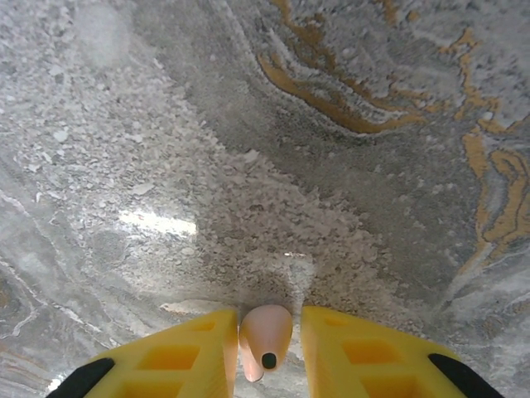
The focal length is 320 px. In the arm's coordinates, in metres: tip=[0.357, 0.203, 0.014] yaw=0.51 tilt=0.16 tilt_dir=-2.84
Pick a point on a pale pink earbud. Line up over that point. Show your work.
Pale pink earbud: at (266, 329)
Spot straight below the gripper: (269, 321)
Gap right in the image ≈ 0.000 m
Gap up in the image ≈ 0.004 m
Image right, in the arm's axes = (cos(yaw), sin(yaw)) = (cos(0.51), sin(0.51)) = (0.873, 0.488)
Image up, in the arm's axes = (-sin(yaw), cos(yaw)) = (-0.488, 0.873)
Move = gap right × image right + gap up × image up = 0.000 × (0.873, 0.488) + 0.004 × (-0.488, 0.873) = (-0.002, 0.003) m
New position = tip + move = (0.357, 0.203) + (-0.002, 0.003) = (0.355, 0.206) m
Length of the move = √((-0.002)² + 0.003²) = 0.004 m
Lined up already (within 0.02 m)? 0.004 < 0.02, so yes
